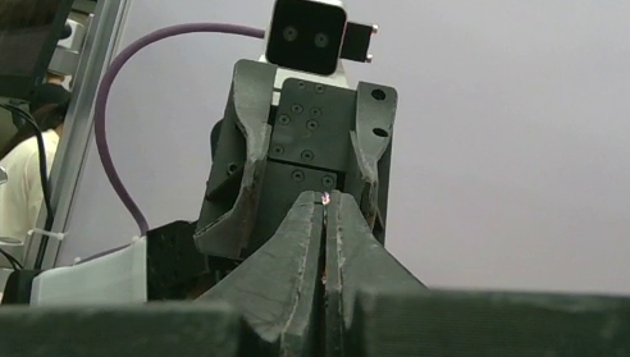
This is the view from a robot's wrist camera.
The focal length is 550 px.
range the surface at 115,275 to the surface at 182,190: 279 mm
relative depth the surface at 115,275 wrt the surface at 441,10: -266 mm
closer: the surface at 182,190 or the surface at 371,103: the surface at 371,103
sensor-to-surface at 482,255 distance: 705 mm
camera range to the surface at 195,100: 696 mm
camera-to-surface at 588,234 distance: 704 mm
